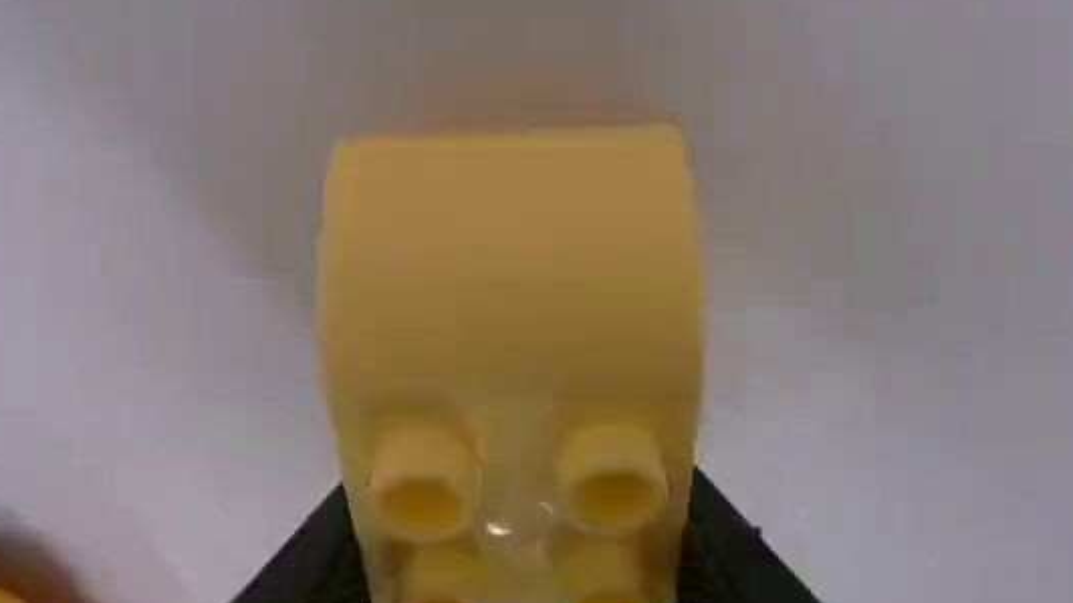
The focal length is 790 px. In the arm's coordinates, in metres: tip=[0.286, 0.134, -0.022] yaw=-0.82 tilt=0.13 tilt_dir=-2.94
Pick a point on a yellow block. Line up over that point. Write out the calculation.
Yellow block: pixel (515, 313)
Going straight down, the gripper lands at: (528, 510)
Error right in the picture ≈ 0.001 m
Error up in the picture ≈ 0.039 m
Picture right, in the arm's axes = (cos(yaw), sin(yaw)) = (cos(-0.82), sin(-0.82)) = (0.682, -0.731)
Picture up, in the arm's axes = (-sin(yaw), cos(yaw)) = (0.731, 0.682)
Move = error right · picture right + error up · picture up = 0.001 · (0.682, -0.731) + 0.039 · (0.731, 0.682) = (0.029, 0.026) m
Target = tip + move = (0.286, 0.134) + (0.029, 0.026) = (0.315, 0.160) m
Distance to move = √(0.029² + 0.026²) = 0.039 m
Lined up before the move (within 0.02 m)? 0.039 ≥ 0.02, so no
